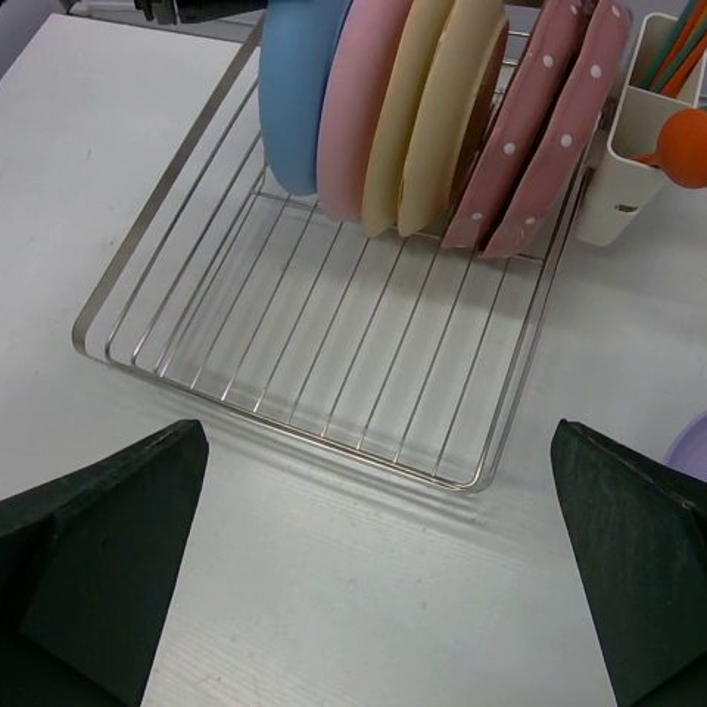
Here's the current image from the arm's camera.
Because of the white utensil cup at pixel column 631, row 133, which side of the frame is the risky lane, right or left? Format: JSON
Answer:
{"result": "right"}
Would shoving the white utensil cup at pixel column 631, row 133 rightward bring it closer to the middle of the picture? Format: JSON
Answer:
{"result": "no"}
